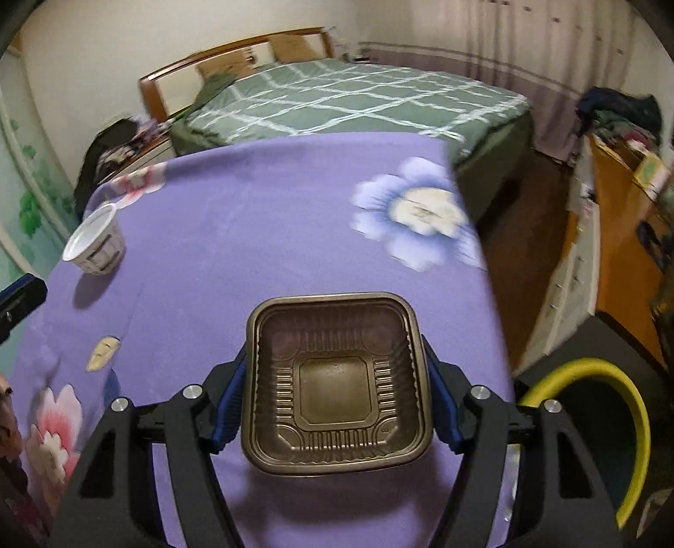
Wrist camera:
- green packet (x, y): Can't see any green packet.
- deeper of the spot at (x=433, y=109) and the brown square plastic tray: The spot at (x=433, y=109).
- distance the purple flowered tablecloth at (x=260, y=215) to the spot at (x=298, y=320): 16 cm.
